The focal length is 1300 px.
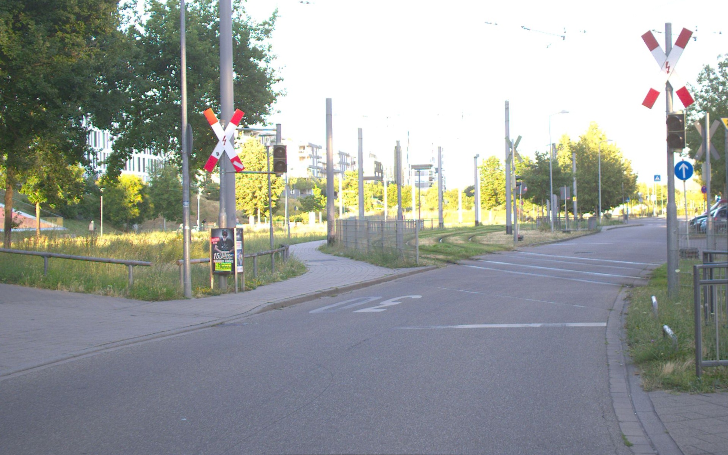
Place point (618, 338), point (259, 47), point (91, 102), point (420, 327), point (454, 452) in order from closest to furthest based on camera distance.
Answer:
1. point (454, 452)
2. point (618, 338)
3. point (420, 327)
4. point (91, 102)
5. point (259, 47)

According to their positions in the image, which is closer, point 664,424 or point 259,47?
point 664,424

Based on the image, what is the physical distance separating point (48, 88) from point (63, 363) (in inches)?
769

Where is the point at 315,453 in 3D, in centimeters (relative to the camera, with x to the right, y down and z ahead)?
(-31, 154, 872)

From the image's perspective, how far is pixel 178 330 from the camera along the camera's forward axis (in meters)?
19.5

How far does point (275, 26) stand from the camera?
4766 centimetres

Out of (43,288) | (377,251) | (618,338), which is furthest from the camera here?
(377,251)

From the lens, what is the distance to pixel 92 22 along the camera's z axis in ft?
113

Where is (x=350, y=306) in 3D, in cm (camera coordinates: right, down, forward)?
(-21, 154, 2393)

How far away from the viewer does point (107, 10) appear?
3344 centimetres

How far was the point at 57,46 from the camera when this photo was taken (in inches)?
1298

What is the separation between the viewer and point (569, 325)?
18.6 metres

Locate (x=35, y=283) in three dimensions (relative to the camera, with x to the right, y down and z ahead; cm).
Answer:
(-657, 121, 2618)

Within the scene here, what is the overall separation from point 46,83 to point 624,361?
22138 mm

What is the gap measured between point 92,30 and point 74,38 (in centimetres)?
54

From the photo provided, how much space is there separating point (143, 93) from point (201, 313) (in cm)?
2713

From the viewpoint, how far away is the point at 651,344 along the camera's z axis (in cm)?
1333

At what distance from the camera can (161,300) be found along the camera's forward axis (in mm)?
23545

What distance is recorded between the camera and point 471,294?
88.3ft

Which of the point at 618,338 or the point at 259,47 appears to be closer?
the point at 618,338

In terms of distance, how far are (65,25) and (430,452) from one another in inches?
1047

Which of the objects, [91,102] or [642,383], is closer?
[642,383]

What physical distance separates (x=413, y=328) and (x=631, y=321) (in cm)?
315
